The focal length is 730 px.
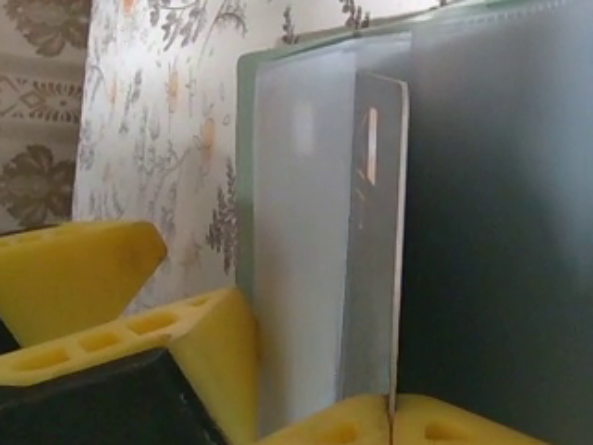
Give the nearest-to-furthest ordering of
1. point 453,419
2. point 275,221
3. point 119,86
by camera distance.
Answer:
point 453,419
point 275,221
point 119,86

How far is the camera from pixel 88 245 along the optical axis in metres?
0.255

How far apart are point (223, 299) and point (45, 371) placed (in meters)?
0.043

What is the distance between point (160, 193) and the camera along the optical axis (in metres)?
0.317

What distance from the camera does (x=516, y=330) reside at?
102 mm

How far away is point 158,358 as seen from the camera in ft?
0.483

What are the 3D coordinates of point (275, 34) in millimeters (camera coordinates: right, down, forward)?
(-6, -54, 205)

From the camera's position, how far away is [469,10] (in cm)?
11.2

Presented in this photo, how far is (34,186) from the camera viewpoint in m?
0.622

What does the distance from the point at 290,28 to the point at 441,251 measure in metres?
0.098

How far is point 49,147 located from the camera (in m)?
0.620

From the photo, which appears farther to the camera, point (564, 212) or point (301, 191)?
point (301, 191)

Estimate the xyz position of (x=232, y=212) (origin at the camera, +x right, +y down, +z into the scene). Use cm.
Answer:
(-1.9, -0.4, 23.0)

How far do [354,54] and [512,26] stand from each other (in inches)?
1.78

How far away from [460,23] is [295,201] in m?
0.072

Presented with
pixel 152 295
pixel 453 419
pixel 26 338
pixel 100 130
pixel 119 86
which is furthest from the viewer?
pixel 100 130

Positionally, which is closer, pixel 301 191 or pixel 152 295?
pixel 301 191

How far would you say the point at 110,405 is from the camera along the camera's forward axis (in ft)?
0.472

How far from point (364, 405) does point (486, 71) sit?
0.052 metres

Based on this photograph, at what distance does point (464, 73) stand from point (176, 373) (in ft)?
0.271

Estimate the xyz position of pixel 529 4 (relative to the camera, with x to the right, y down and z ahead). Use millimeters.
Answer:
(33, -31, 98)

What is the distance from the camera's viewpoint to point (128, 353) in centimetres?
15.1

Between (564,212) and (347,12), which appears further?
(347,12)
